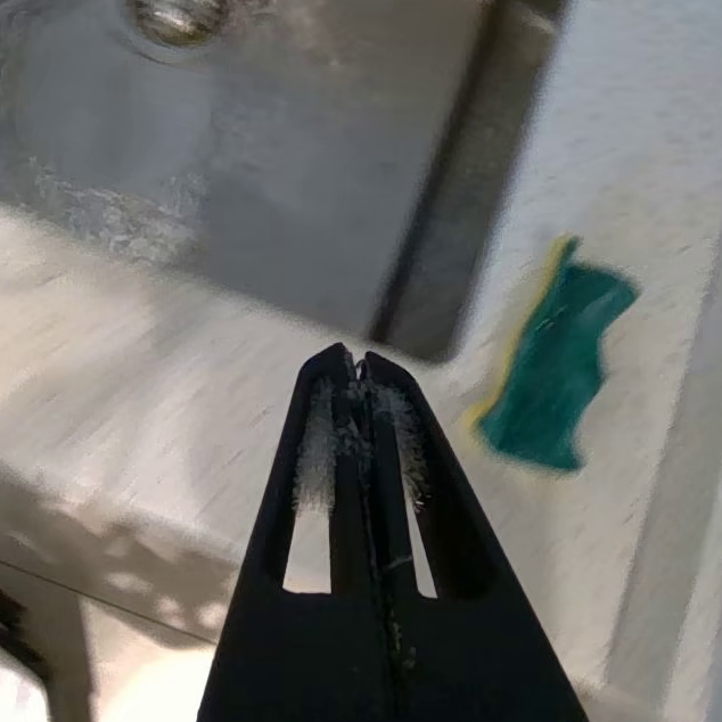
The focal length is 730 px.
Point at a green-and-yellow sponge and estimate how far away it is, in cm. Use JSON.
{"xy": [556, 374], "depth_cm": 31.4}
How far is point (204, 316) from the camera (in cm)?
31.9
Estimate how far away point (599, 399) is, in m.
0.320
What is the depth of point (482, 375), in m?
0.318
